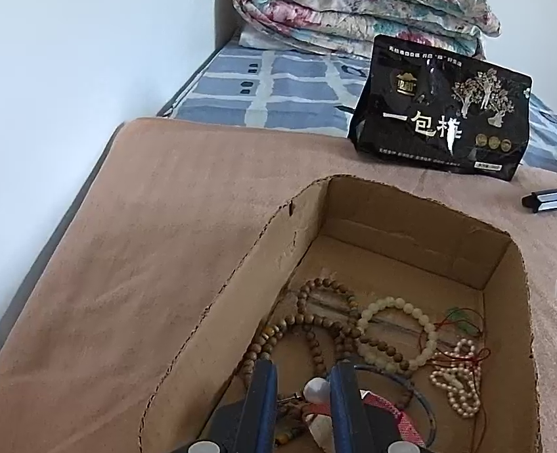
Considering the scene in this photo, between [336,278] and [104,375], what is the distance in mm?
182

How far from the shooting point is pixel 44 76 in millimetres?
296

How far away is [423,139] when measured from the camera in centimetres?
46.5

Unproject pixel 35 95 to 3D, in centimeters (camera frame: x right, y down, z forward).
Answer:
(-20.7, -11.7, 28.9)

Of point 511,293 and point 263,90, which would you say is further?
point 263,90

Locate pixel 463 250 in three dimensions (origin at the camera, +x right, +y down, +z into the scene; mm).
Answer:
(150, 17, 306)

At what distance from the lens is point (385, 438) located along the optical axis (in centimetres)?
8.1

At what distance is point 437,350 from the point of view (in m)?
0.256

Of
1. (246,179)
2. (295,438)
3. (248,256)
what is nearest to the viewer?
(295,438)

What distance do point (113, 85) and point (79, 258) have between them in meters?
0.243

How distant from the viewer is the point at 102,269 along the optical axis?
303 mm

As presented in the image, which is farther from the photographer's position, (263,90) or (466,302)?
(263,90)

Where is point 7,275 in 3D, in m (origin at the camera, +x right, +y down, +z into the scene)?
(-0.217, 0.033, 0.269)

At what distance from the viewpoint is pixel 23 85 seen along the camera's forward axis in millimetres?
268

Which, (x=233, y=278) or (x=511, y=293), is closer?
(x=233, y=278)

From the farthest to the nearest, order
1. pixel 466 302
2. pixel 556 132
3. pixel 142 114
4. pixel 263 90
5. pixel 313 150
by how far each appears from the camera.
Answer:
pixel 556 132 > pixel 263 90 > pixel 142 114 > pixel 313 150 > pixel 466 302

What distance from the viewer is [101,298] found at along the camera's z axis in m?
0.279

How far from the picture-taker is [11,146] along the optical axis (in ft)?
0.872

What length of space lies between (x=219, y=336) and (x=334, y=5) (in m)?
1.006

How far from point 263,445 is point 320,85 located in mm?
768

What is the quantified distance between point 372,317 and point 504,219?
25.3 cm

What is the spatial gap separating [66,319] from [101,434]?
0.318 feet

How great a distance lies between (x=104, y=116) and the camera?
1.436 ft
